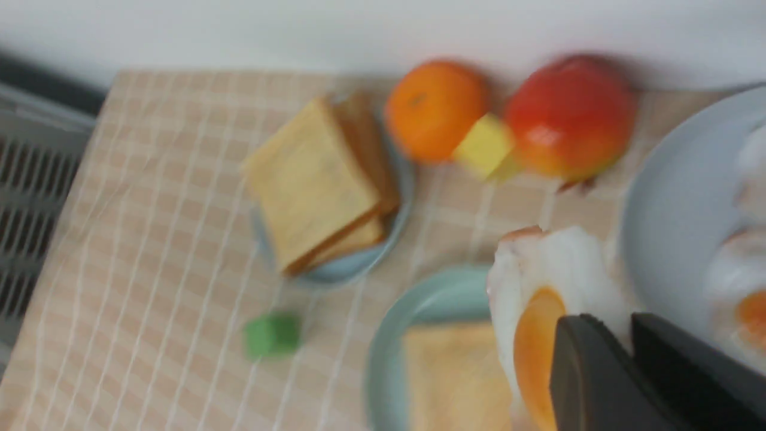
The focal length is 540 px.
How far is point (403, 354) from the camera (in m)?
0.43
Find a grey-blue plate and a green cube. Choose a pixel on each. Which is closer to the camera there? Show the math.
Grey-blue plate: pixel (682, 216), depth ≈ 33.5 cm
Green cube: pixel (270, 331), depth ≈ 47.8 cm
Depths: 33.5 < 47.8
Closer: grey-blue plate
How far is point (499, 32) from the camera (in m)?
0.35
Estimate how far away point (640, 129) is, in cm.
36.3
